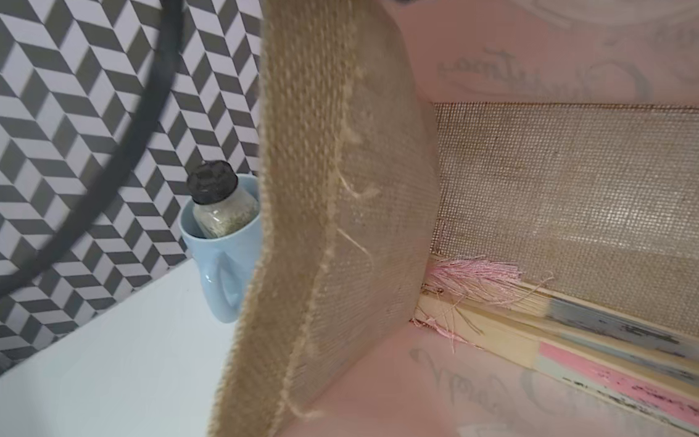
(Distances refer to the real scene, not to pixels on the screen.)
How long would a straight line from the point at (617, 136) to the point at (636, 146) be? 1.1 centimetres
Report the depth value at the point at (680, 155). 23.9 centimetres
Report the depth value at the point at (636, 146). 24.7 centimetres
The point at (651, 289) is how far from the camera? 25.9 centimetres
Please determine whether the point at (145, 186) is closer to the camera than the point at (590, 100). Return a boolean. False
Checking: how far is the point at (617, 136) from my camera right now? 25.0 centimetres
